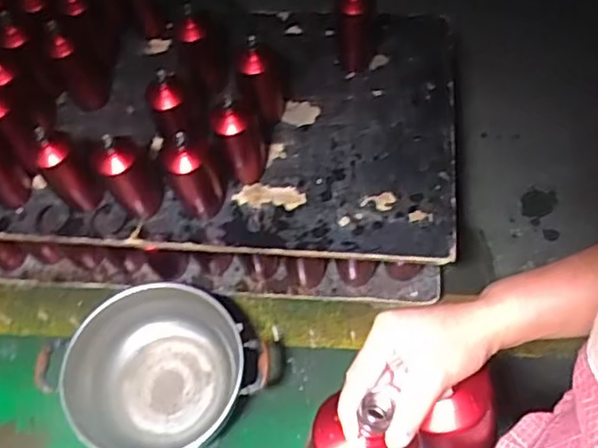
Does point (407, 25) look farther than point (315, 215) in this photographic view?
Yes

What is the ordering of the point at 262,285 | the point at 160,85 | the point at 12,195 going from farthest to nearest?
the point at 262,285 > the point at 12,195 > the point at 160,85

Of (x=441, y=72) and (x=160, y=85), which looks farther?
(x=441, y=72)

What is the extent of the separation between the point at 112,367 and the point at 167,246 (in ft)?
0.944

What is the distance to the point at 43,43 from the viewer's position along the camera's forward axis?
131.4 cm

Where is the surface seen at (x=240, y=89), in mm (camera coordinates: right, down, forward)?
(-108, -246, 1174)

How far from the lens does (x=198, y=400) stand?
4.203 feet

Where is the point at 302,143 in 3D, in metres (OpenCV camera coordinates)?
(0.007, -0.162, 1.293)

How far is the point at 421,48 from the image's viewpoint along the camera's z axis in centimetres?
141.1

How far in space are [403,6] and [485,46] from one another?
0.236 meters

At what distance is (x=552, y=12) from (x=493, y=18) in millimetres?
150

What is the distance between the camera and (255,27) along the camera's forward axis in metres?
1.507

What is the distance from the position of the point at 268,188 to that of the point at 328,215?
0.438ft

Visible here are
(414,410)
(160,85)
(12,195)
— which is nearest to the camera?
(414,410)

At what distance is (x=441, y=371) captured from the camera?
1.493 feet

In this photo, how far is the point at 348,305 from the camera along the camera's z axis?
140.5 cm

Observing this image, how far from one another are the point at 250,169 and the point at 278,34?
0.423 meters

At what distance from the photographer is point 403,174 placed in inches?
48.33

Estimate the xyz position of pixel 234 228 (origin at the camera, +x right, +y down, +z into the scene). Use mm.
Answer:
(-120, 8, 1210)

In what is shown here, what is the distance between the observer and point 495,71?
1514 millimetres

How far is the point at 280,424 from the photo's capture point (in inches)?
52.76

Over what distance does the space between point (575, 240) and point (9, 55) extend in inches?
49.85

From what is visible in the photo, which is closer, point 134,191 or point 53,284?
point 134,191
